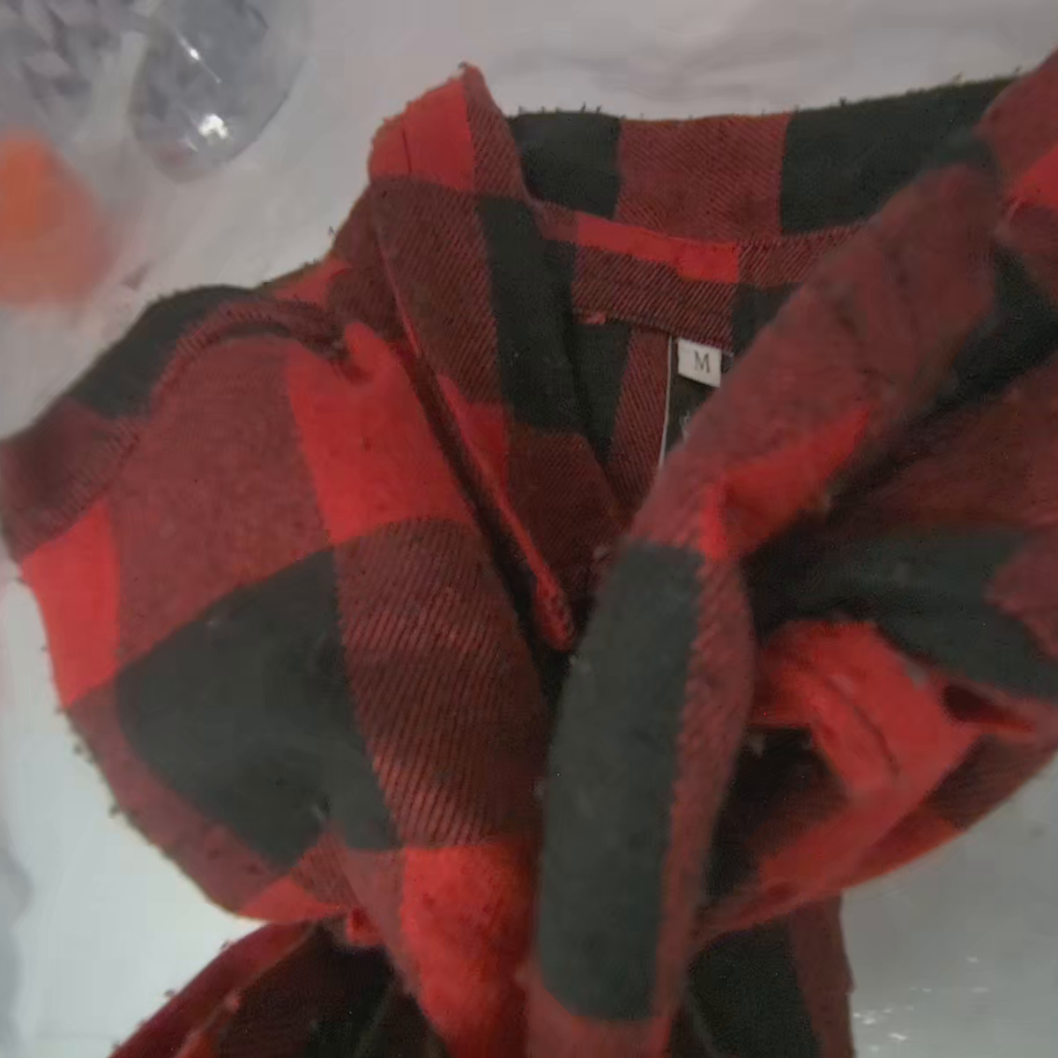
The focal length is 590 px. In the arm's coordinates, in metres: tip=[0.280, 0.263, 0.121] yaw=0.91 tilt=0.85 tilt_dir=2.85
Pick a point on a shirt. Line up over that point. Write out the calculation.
Shirt: at (437, 512)
Spot straight below the gripper: (603, 808)
Error right in the image: about 0.009 m (measured in the arm's xy plane; from this camera angle, the point appears left of the landing spot)
Error up in the image: about 0.042 m
Image right, in the arm's axes = (cos(yaw), sin(yaw)) = (cos(0.91), sin(0.91)) = (0.614, 0.790)
Image up, in the arm's axes = (-sin(yaw), cos(yaw)) = (-0.790, 0.614)
Move = error right * image right + error up * image up = 0.009 * (0.614, 0.790) + 0.042 * (-0.790, 0.614) = (-0.028, 0.033) m
Goal = tip + move = (0.280, 0.263) + (-0.028, 0.033) = (0.252, 0.296) m
Length of the move = sqrt((-0.028)^2 + 0.033^2) = 0.043 m
Lined up before moving (within 0.02 m)? 0.043 >= 0.02, so no
